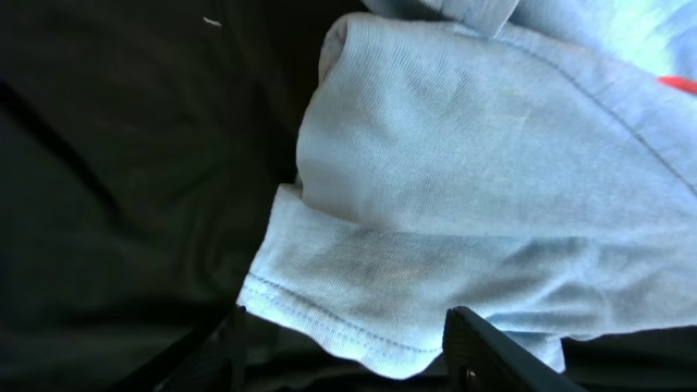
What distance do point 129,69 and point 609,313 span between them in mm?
210

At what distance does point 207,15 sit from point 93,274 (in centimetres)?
12.3

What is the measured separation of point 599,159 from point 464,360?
8.8 centimetres

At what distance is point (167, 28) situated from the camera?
132mm

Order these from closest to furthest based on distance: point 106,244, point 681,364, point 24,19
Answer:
point 24,19 < point 106,244 < point 681,364

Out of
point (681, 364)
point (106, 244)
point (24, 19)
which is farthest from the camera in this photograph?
point (681, 364)

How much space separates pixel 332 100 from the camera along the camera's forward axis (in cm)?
10.7

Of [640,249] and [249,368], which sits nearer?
[640,249]

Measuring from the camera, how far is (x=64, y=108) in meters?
0.137

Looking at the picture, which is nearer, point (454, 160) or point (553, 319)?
point (454, 160)

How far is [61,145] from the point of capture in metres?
0.142

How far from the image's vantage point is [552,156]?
0.119m

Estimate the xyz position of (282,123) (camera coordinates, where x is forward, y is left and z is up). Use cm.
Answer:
(14.3, 2.5, 2.9)

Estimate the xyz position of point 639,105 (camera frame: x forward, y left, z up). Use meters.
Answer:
(0.113, -0.095, 0.029)

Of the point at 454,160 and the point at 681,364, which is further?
the point at 681,364

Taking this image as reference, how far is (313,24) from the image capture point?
13.1cm

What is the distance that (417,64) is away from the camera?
0.102m

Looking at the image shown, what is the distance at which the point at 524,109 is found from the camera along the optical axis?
0.112m

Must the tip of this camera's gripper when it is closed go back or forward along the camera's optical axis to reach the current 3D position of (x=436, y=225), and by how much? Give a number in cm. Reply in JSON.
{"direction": "forward", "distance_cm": 2.9}

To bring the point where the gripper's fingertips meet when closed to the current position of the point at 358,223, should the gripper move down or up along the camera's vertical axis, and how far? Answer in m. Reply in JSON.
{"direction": "up", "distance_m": 0.024}

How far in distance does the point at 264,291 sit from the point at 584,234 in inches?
5.01

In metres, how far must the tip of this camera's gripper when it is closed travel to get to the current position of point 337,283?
0.044

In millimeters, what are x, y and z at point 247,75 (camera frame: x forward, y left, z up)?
(138, 38, 46)

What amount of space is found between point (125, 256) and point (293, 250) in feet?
0.257

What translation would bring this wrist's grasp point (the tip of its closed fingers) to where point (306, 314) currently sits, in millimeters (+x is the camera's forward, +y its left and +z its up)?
(47, 15, -13)

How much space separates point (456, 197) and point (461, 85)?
37mm

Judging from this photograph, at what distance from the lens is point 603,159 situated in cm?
12.0
